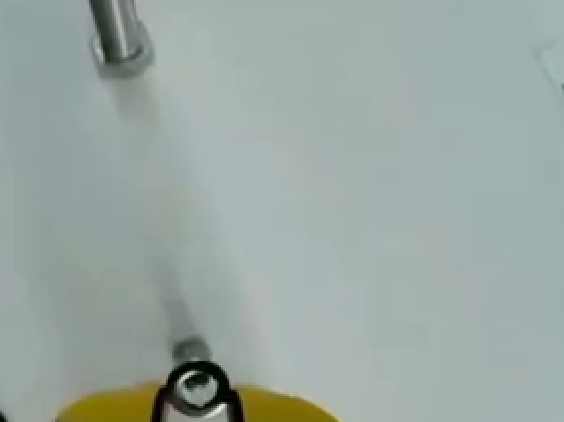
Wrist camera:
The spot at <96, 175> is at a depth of 188 millimeters.
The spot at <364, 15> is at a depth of 246 millimeters.
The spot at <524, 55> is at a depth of 278 millimeters.
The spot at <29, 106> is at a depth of 187 millimeters.
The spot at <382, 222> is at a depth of 217 millimeters.
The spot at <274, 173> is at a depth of 209 millimeters.
